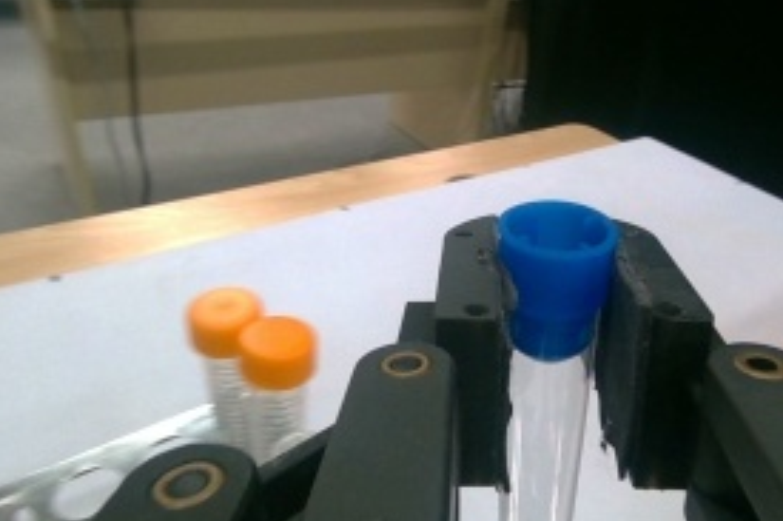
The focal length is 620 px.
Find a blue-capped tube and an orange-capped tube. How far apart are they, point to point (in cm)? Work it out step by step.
Blue-capped tube: pixel (562, 311), depth ~ 9.5 cm
Orange-capped tube: pixel (277, 340), depth ~ 17.0 cm
Gap across the image ~ 7.0 cm
Depth gap = 17.0 - 9.5 = 7.5 cm
Total distance = sqrt(gap across the image**2 + depth gap**2) = sqrt(7.0**2 + 7.5**2) = 10.3 cm
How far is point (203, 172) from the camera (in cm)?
188.7
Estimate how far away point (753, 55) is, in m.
1.223
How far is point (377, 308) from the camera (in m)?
0.393
